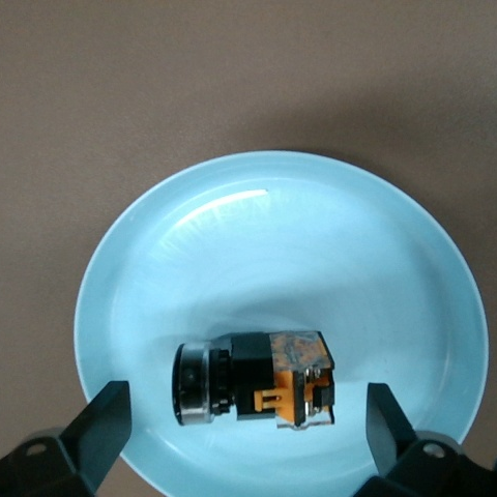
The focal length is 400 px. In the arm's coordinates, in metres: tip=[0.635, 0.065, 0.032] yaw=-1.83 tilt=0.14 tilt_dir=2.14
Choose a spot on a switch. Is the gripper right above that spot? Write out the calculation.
Switch: pixel (254, 377)
Going straight down, the gripper lands at: (248, 404)
Offset right in the image ≈ 0.002 m
Offset up in the image ≈ 0.011 m
Image right, in the arm's axes = (cos(yaw), sin(yaw)) = (cos(-1.83), sin(-1.83)) = (-0.256, -0.967)
Image up, in the arm's axes = (-sin(yaw), cos(yaw)) = (0.967, -0.256)
Move = offset right × image right + offset up × image up = 0.002 × (-0.256, -0.967) + 0.011 × (0.967, -0.256) = (0.010, -0.005) m
New position = tip + move = (0.635, 0.065) + (0.010, -0.005) = (0.645, 0.060) m
Length of the move = √(0.010² + (-0.005)²) = 0.011 m
Lined up (within 0.02 m)? 0.011 < 0.02, so yes
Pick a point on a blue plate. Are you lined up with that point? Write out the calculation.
Blue plate: pixel (250, 237)
Going straight down, the gripper lands at: (248, 404)
Offset right in the image ≈ -0.003 m
Offset up in the image ≈ 0.064 m
Image right, in the arm's axes = (cos(yaw), sin(yaw)) = (cos(-1.83), sin(-1.83)) = (-0.256, -0.967)
Image up, in the arm's axes = (-sin(yaw), cos(yaw)) = (0.967, -0.256)
Move = offset right × image right + offset up × image up = -0.003 × (-0.256, -0.967) + 0.064 × (0.967, -0.256) = (0.063, -0.013) m
New position = tip + move = (0.635, 0.065) + (0.063, -0.013) = (0.698, 0.052) m
Length of the move = √(0.063² + (-0.013)²) = 0.064 m
Lined up (within 0.02 m)? 0.064 ≥ 0.02, so no
